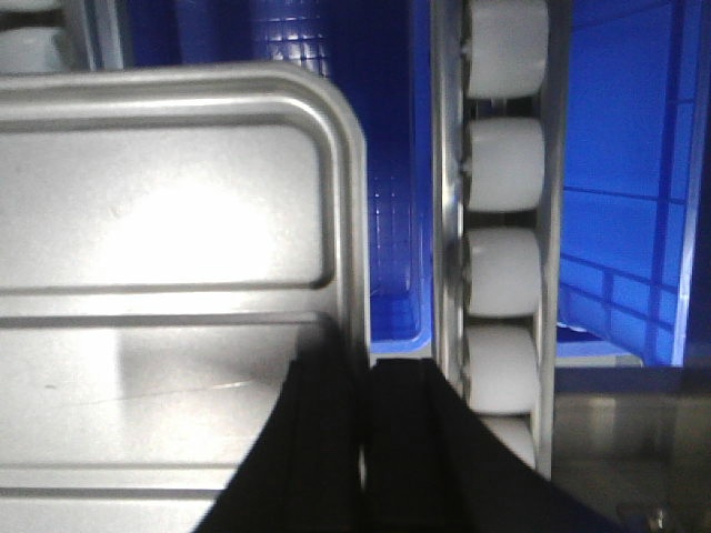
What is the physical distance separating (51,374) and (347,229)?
74 millimetres

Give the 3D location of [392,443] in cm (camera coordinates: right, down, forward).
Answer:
(0.6, 3.3, 9.4)

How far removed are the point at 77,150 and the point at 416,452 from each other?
0.292 ft

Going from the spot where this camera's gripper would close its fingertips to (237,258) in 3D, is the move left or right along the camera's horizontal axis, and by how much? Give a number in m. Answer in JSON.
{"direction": "left", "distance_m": 0.025}

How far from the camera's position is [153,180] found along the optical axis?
113 mm

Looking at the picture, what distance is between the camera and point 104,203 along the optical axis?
0.114 meters

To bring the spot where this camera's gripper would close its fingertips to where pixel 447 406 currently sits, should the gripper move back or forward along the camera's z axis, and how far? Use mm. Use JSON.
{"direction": "back", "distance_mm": 32}

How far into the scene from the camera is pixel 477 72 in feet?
0.542

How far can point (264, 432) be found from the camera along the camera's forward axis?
3.06 inches

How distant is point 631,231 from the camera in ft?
1.439

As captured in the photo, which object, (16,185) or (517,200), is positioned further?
(517,200)

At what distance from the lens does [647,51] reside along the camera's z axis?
41.6 centimetres

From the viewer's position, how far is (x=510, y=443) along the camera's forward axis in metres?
0.182

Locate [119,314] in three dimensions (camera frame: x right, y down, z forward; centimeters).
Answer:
(-5.1, 1.4, 11.8)

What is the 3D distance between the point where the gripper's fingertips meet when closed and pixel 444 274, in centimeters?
7.7

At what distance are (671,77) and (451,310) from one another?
314mm

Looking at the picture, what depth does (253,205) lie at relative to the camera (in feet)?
0.368

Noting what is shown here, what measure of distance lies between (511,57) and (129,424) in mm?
141

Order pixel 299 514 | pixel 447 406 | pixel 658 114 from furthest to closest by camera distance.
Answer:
pixel 658 114 → pixel 447 406 → pixel 299 514

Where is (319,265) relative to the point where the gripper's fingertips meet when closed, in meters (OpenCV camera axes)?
(-0.008, -0.026, -0.007)

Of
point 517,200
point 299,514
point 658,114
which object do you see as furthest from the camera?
point 658,114

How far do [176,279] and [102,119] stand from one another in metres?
0.036

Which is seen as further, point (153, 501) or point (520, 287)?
point (520, 287)

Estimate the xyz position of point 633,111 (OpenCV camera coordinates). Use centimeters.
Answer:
(21.2, -10.4, 42.3)

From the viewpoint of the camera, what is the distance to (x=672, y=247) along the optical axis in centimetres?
40.2

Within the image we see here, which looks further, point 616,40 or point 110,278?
point 616,40

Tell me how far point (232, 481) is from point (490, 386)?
0.419ft
